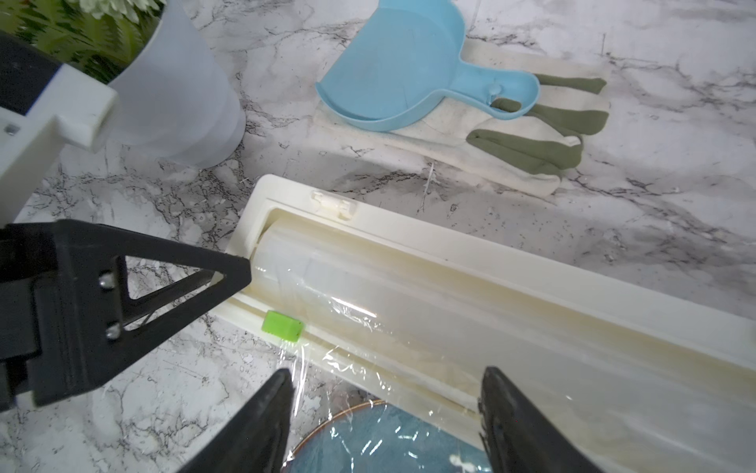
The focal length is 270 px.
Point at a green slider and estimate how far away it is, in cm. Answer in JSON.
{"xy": [279, 324], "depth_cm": 15.2}
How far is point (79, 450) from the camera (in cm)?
23.5
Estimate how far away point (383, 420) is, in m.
0.17
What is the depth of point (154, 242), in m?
0.11
